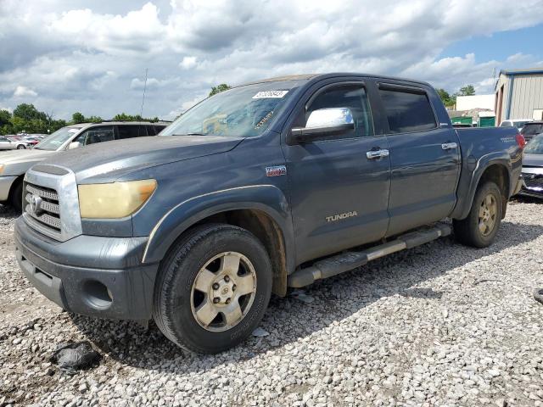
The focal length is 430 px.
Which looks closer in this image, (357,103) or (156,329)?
(156,329)

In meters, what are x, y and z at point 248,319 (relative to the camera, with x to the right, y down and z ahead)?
(-0.16, 0.78, 2.88)

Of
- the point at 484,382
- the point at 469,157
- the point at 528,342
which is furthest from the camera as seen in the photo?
the point at 469,157

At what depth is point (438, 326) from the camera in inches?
123

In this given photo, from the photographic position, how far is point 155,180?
2477mm

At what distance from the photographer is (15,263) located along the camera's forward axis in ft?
15.4

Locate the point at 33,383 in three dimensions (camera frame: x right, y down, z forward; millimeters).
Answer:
(-1407, 1066, 2533)

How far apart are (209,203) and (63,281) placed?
949 millimetres

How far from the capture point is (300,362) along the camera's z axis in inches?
107

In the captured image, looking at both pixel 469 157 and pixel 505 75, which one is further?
pixel 505 75

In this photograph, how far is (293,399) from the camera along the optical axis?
2.37 m

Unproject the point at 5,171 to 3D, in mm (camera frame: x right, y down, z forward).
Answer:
(-4478, -536, 7215)

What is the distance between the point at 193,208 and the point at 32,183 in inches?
48.5

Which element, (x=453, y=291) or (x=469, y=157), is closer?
(x=453, y=291)

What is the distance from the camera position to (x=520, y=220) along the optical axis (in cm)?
677

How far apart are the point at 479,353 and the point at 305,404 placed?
125 cm

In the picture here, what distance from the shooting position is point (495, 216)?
524 cm

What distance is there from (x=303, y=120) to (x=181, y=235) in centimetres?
131

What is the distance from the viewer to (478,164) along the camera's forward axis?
185 inches

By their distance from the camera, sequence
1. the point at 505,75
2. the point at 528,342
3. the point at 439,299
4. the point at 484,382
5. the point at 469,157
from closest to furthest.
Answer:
the point at 484,382, the point at 528,342, the point at 439,299, the point at 469,157, the point at 505,75

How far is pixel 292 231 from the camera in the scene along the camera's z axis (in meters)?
3.06

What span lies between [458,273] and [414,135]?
1452mm

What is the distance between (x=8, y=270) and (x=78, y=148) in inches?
81.6
